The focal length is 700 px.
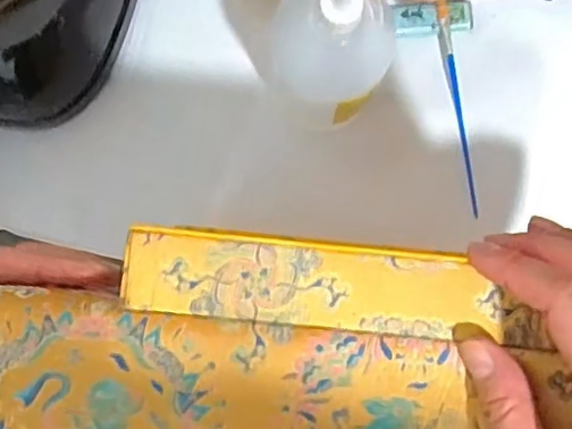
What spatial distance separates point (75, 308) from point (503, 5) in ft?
1.366

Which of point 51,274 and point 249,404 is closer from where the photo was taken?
point 249,404

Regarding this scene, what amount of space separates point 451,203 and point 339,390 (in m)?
0.293

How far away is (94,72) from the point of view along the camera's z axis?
20.58 inches

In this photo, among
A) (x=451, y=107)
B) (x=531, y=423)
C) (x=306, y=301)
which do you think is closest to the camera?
(x=531, y=423)

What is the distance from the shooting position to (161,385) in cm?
27.3

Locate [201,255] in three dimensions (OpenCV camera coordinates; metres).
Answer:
(-0.034, 0.017, 0.280)

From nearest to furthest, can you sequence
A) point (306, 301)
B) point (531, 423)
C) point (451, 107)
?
1. point (531, 423)
2. point (306, 301)
3. point (451, 107)

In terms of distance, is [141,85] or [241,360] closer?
[241,360]

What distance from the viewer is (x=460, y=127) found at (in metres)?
0.535

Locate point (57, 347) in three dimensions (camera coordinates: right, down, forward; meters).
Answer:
(-0.089, 0.052, 0.272)

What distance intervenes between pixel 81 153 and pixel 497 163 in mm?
318

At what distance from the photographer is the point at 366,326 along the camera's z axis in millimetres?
279

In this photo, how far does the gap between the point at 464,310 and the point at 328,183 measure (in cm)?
28.4

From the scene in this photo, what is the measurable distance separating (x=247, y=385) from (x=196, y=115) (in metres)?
0.315

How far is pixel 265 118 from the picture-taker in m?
0.549

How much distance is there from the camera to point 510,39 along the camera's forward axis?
0.545 metres

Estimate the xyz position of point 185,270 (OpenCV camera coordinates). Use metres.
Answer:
(-0.040, 0.022, 0.279)

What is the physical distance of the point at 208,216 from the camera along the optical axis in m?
0.552

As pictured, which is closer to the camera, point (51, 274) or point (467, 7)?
point (51, 274)

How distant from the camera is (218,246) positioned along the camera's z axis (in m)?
0.281

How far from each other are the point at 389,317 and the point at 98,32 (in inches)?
13.53

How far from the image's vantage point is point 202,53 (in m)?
0.543
